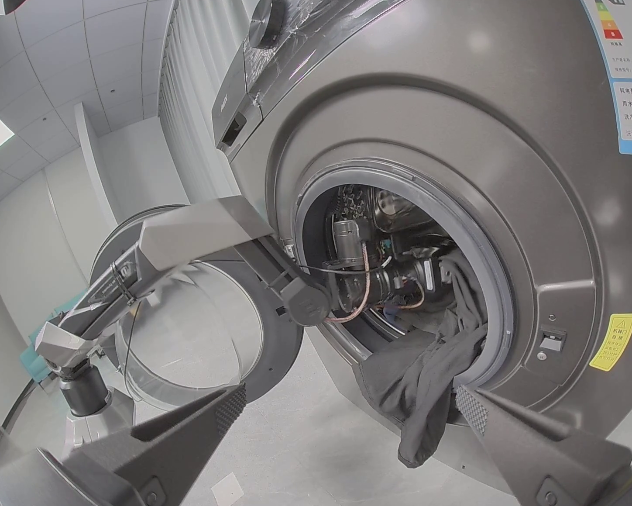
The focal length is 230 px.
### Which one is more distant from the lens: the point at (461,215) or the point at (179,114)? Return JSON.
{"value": "point at (179,114)"}

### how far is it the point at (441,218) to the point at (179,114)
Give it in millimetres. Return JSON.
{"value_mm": 3040}

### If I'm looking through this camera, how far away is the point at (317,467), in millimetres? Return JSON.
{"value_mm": 447}

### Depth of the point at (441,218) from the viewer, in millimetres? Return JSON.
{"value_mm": 156}

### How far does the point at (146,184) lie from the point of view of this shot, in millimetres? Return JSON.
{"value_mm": 3051}

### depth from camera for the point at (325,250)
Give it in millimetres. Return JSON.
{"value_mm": 395}

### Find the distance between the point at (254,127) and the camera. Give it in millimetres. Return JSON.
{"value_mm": 295}

